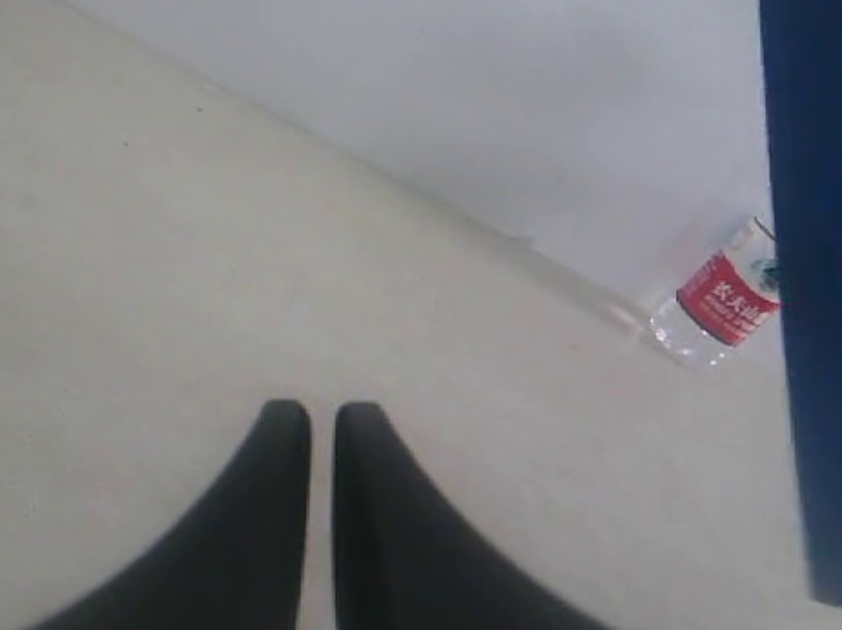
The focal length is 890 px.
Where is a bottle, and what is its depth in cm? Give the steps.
Position in the image: (728, 299)
Edges: (698, 270), (755, 328)
Size in the image = sqrt((755 - 698)**2 + (328 - 270)**2) = 81 px
Physical size ~ 6.4 cm
Distance from the camera = focal length * physical size / size in the image = 890 * 6.4 / 81 = 70.3 cm
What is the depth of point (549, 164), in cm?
72.3
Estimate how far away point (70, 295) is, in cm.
41.7
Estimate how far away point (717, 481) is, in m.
0.636
